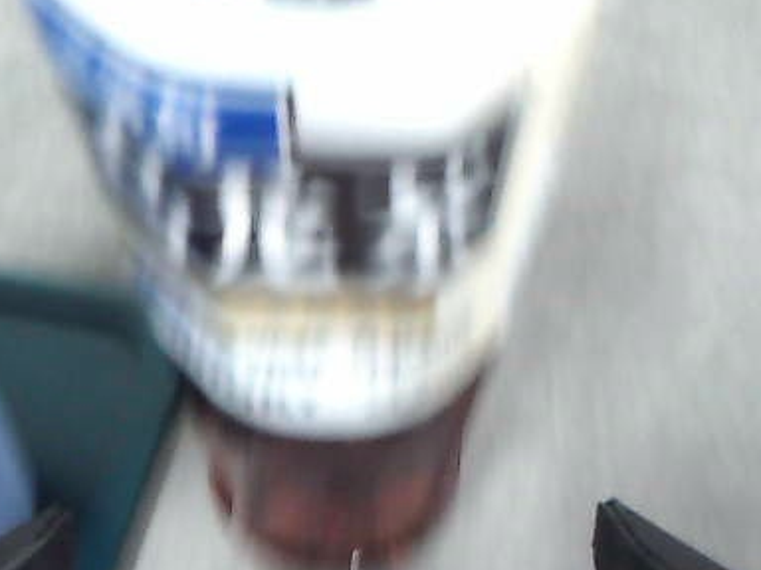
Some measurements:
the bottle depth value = 7.7 cm
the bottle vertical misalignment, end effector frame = 6.6 cm up
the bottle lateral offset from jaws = 0.3 cm left
